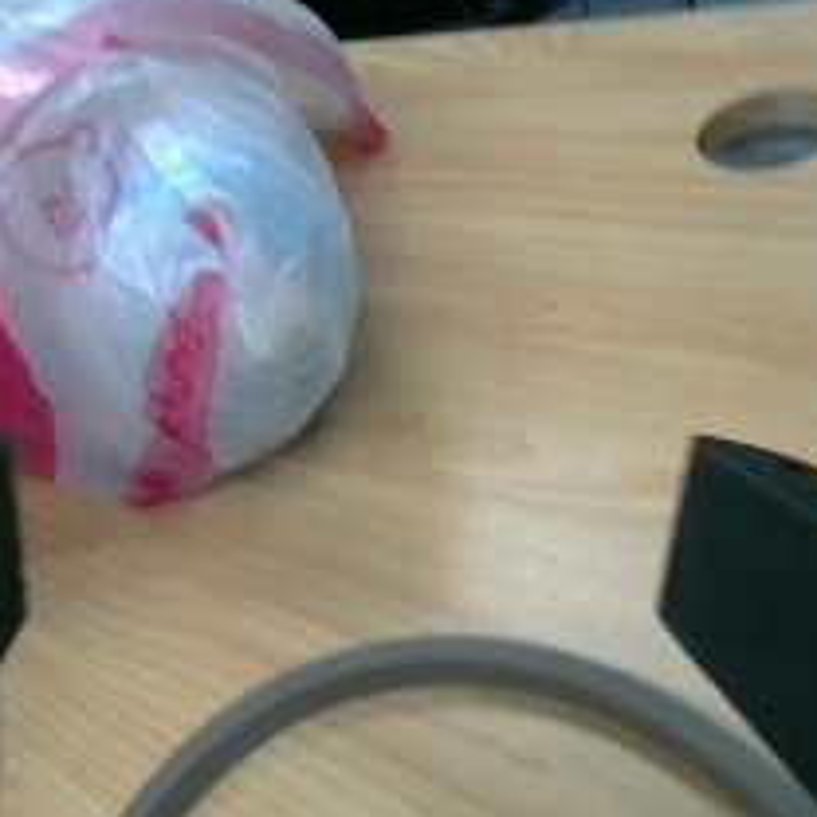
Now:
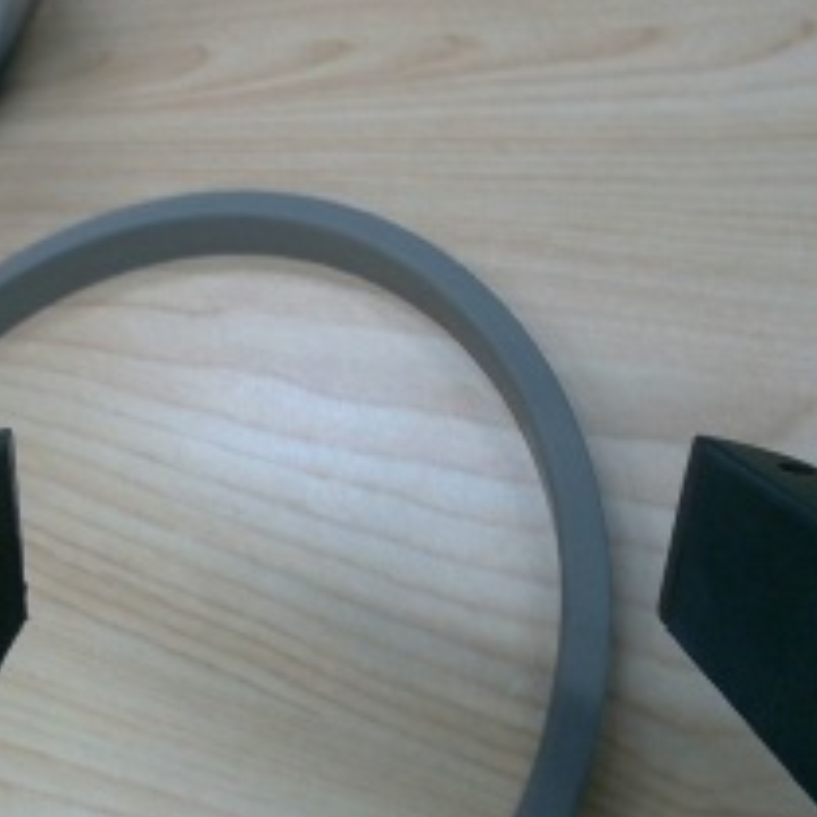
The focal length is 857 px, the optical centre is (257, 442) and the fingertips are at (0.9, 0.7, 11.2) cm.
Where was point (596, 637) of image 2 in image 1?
out of view
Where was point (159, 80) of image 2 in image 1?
[477, 462]
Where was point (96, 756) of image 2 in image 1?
out of view
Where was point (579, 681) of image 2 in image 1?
out of view
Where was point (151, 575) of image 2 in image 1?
out of view
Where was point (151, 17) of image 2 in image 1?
[468, 385]
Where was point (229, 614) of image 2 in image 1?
out of view
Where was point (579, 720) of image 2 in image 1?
out of view
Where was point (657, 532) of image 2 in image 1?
out of view
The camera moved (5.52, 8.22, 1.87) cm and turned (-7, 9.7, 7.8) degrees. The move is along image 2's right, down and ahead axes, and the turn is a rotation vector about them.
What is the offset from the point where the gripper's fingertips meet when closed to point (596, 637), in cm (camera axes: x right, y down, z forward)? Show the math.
In image 1: out of view, so can't triangulate
Estimated depth ≈ 14.4 cm
Right of the camera = (x - centre x) · depth / focal length = (596 - 257) · 14.4 / 857 = 5.7 cm
Down from the camera = (y - centre y) · depth / focal length = (637 - 442) · 14.4 / 857 = 3.3 cm
From the fingertips = (right, down, depth) - fingertips = (5.7, 3.3, 14.4) - (0.9, 0.7, 11.2) = (4.8, 2.6, 3.2) cm
Between the fingers? no
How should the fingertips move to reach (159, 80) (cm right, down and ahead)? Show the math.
In image 1: (477, 462)
Lens distortion: small
Corrected for the turn = (477, 462) rotated by (7, -9.7, -7.8) degrees = (322, 338)
Shift in y = 338 - 80 = 258 px
Pixels from centre = 338 - 442 = -104 px
Depth = (focal length · move down - pixels from centre · move ahead) / shift = (857 · 8.22 - (-104) · 1.87) / 258 = (7044.54 - (-194.48)) / 258 = 7239.02 / 258 = 28.1 cm
Right of the camera = (x - centre x) · depth / focal length = (159 - 257) · 28.1 / 857 = -3.2 cm
Down from the camera = (y - centre y) · depth / focal length = (80 - 442) · 28.1 / 857 = -11.9 cm
From the fingertips = (right, down, depth) - fingertips = (-3.2, -11.9, 28.1) - (0.9, 0.7, 11.2) = (-4.1, -12.6, 16.9) cm
Between the fingers? no
